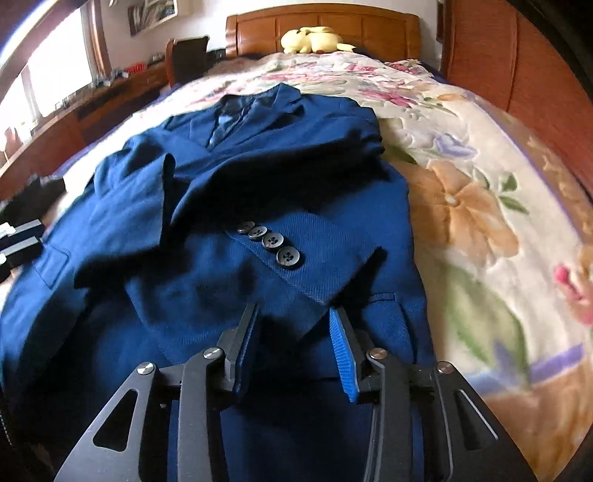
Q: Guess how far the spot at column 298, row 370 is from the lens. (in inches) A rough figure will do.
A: I'd say 4 inches.
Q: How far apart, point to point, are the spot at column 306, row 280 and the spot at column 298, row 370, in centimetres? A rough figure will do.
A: ~5 centimetres
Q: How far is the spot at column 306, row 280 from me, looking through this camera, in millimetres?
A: Somewhere near 125 millimetres.
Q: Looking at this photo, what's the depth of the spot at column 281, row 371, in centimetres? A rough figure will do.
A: Estimated at 10 centimetres.
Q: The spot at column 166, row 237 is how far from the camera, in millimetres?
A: Somewhere near 148 millimetres.
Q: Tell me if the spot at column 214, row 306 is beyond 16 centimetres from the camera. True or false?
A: false
